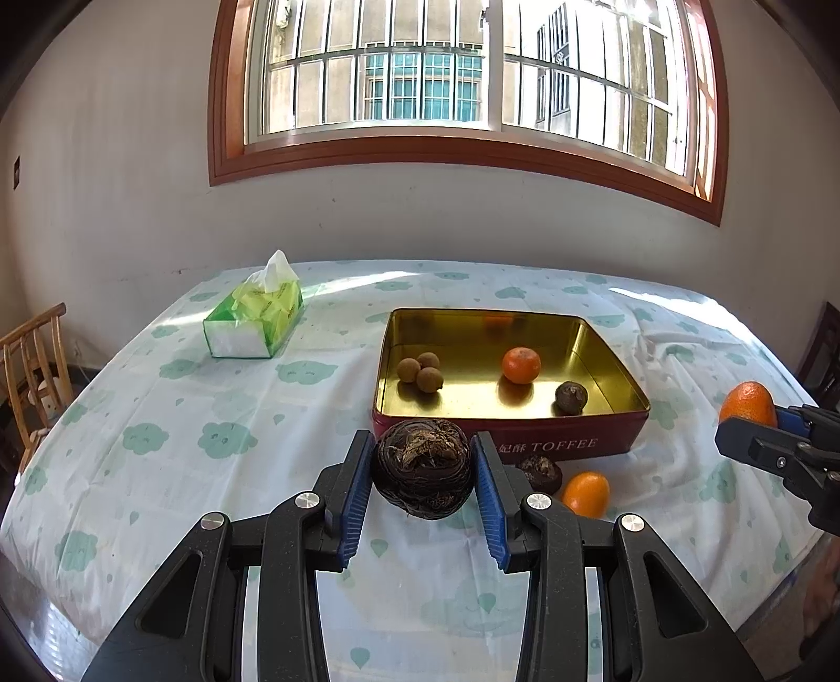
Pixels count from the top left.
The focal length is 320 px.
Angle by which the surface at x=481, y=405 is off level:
0°
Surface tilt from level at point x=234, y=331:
82°
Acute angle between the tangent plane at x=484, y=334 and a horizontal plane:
90°
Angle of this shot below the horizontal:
31°
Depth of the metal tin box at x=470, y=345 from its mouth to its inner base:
5 centimetres
